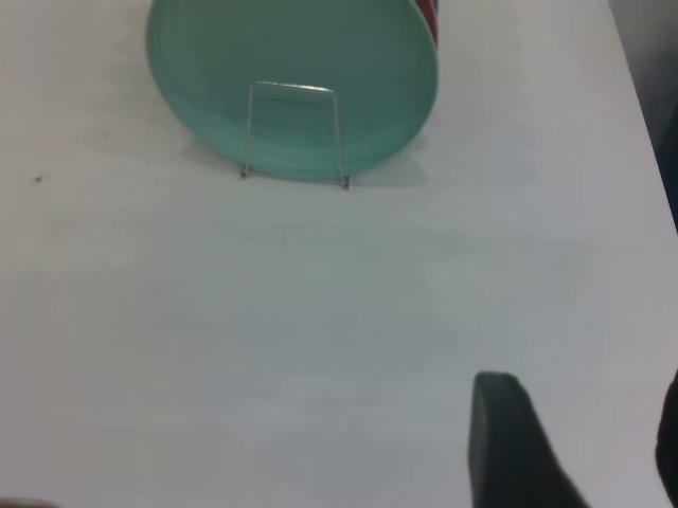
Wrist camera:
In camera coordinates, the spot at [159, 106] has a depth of 57 centimeters.
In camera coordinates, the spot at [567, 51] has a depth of 64 centimeters.
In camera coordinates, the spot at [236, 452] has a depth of 42 centimeters.
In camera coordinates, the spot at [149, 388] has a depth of 44 centimeters.
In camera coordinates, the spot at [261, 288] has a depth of 48 centimeters.
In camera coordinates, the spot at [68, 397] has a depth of 43 centimeters.
